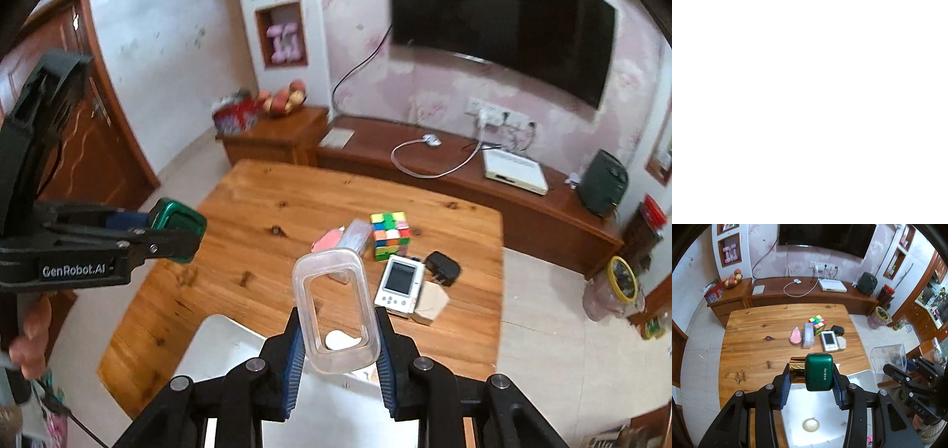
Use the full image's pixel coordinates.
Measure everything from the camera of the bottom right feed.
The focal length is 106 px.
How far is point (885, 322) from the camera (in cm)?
123.5
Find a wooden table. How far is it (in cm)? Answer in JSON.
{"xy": [757, 330], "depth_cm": 40.9}
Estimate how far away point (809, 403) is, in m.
0.302
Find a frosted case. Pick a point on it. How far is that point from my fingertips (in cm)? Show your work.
Where the fingertips would meet: pixel (810, 366), depth ≈ 13.1 cm
Frosted case: pixel (808, 336), depth ≈ 36.5 cm
Forward = object depth − fingertip depth = 36.5 − 13.1 = 23.4 cm
Right of the fingertips ≈ -0.6 cm
Down from the fingertips ≈ -4.3 cm
Total distance = √(forward² + right² + down²) = √(23.4² + (-0.6)² + (-4.3)²) = 23.8 cm
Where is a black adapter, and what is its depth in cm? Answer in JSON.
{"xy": [837, 329], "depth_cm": 44.8}
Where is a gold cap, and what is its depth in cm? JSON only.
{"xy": [796, 369], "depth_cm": 9.9}
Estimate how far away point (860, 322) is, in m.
1.439
